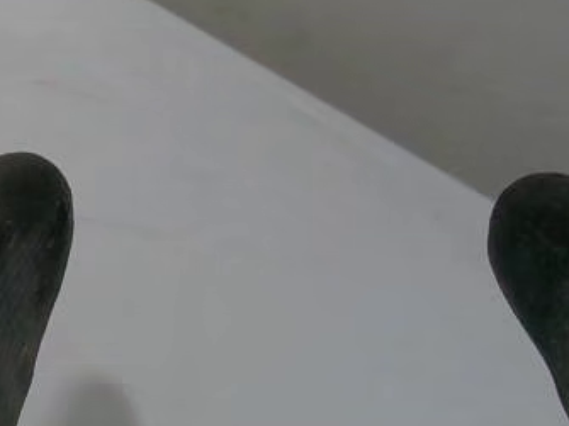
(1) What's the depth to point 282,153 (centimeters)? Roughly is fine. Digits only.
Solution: 36
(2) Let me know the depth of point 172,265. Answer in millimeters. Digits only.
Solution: 241
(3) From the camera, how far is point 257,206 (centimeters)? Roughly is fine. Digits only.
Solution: 30
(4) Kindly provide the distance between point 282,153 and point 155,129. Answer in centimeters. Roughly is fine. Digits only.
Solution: 7
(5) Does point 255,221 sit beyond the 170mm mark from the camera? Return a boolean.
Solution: true
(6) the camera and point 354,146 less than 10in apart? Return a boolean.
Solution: false
